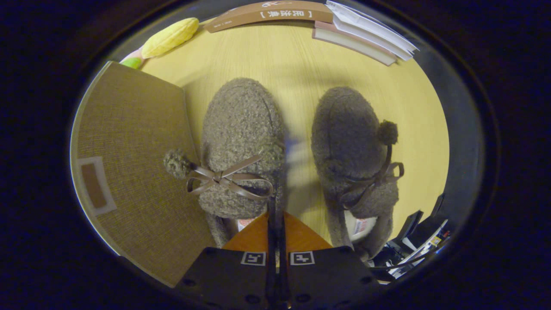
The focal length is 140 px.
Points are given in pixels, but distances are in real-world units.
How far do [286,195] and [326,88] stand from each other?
171 millimetres

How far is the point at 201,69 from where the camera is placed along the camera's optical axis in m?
0.160

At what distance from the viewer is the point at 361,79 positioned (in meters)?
0.155

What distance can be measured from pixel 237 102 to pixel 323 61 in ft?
0.514

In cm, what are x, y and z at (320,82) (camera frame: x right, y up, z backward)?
(5.5, 12.1, -15.9)

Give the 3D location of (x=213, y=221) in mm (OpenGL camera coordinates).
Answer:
(-75, -79, -134)

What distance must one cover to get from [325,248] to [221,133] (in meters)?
0.133

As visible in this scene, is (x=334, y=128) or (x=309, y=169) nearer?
(x=334, y=128)

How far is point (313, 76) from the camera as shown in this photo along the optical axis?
15.8 centimetres

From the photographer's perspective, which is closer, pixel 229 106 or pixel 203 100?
pixel 229 106

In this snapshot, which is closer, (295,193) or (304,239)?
(304,239)

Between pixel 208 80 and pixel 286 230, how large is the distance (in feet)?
0.798

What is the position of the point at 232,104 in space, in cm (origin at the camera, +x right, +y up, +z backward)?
(-4.4, 6.1, -11.9)

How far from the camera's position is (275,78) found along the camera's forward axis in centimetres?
16.0

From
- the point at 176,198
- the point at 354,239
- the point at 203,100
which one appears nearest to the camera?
the point at 176,198

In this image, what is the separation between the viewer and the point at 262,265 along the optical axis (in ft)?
0.172

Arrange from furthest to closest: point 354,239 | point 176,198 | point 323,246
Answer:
point 354,239 > point 176,198 > point 323,246

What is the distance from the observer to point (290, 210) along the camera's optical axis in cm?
17.5

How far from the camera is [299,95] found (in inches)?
6.37

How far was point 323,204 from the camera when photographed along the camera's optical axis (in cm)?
17.4

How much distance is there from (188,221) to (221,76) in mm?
220

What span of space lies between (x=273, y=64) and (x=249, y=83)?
0.080m

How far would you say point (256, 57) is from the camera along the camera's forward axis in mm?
156
